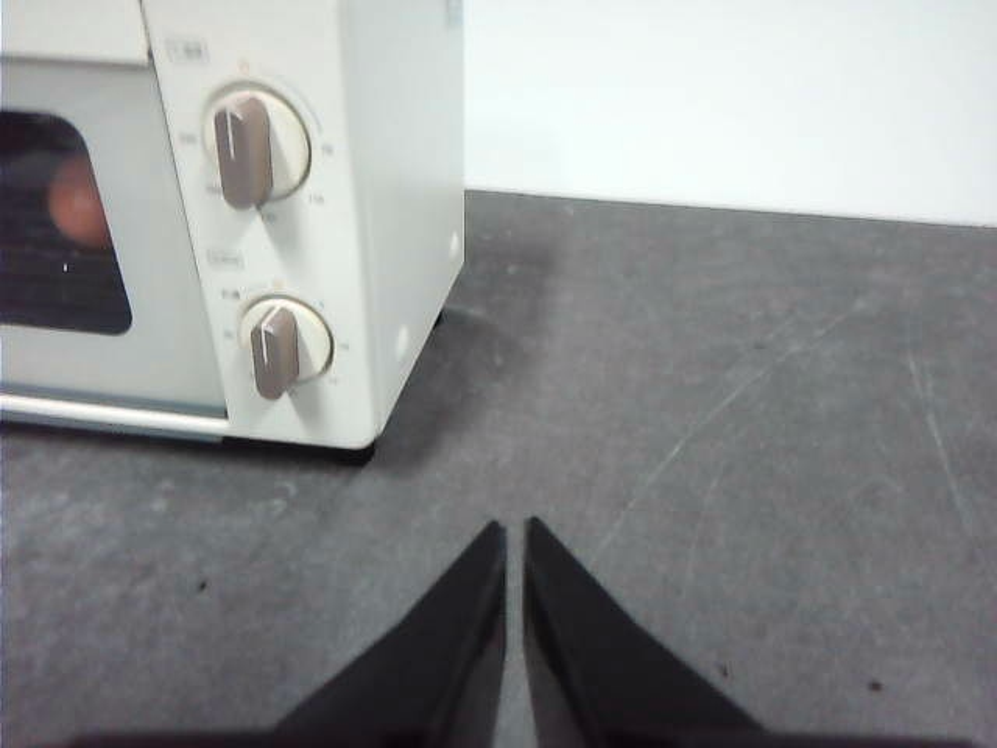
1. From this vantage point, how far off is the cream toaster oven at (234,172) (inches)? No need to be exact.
9 in from the camera.
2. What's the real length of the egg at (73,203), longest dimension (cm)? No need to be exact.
I'd say 3 cm.
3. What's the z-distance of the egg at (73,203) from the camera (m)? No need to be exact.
Maybe 0.26 m.
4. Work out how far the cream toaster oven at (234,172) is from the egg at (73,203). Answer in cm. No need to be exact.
About 8 cm.
